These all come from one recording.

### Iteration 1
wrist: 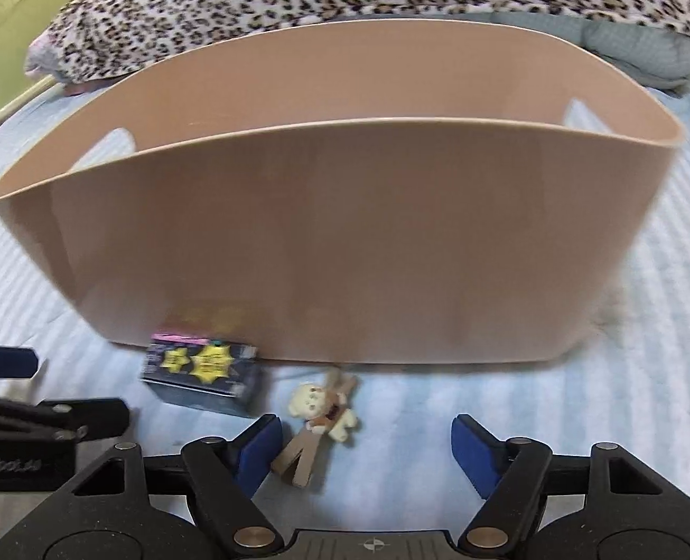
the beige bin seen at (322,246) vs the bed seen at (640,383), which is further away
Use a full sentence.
Given the beige bin seen at (322,246) and the bed seen at (640,383), the farther one from the lens is the bed.
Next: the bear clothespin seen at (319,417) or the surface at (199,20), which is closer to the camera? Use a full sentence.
Of the bear clothespin seen at (319,417) and the surface at (199,20), the lower depth value goes to the bear clothespin seen at (319,417).
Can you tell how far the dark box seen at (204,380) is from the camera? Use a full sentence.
The dark box seen at (204,380) appears at a camera distance of 14.6 centimeters.
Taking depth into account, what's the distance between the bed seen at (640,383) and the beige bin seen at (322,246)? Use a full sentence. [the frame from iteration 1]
The segment joining the bed seen at (640,383) and the beige bin seen at (322,246) has a length of 15.6 centimeters.
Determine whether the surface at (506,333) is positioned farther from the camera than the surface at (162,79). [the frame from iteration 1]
no

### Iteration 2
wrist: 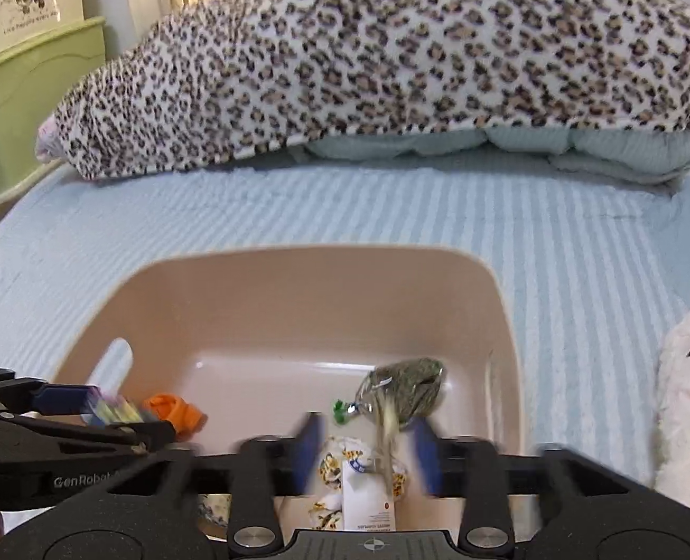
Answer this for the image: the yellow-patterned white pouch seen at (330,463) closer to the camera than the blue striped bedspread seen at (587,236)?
yes
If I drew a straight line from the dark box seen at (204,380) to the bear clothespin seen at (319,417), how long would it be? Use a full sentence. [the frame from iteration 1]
The segment joining the dark box seen at (204,380) and the bear clothespin seen at (319,417) has a length of 4.8 centimeters.
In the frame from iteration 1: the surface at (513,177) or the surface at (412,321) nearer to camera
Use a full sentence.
Measured from the camera, the closer of the surface at (513,177) and the surface at (412,321) is the surface at (513,177).
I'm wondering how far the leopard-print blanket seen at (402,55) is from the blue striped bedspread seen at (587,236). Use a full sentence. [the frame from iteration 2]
distance from the blue striped bedspread seen at (587,236) to the leopard-print blanket seen at (402,55) is roughly 33.4 centimeters
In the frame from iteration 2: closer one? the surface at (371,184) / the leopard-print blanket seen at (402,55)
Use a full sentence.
Between the leopard-print blanket seen at (402,55) and the surface at (371,184), the nearer to the camera turns out to be the leopard-print blanket seen at (402,55).
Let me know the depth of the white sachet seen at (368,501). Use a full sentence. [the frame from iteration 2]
The white sachet seen at (368,501) is at a depth of 20.0 centimeters.
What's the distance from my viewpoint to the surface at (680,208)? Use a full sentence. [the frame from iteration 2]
The depth of the surface at (680,208) is 41.7 centimeters.
